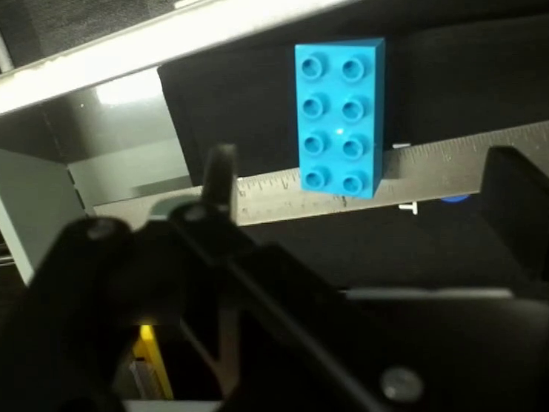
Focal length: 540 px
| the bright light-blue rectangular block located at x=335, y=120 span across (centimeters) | 3.6 |
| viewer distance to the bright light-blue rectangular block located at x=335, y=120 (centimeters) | 22.6 |
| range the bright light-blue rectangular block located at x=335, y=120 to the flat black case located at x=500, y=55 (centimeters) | 7.8 |
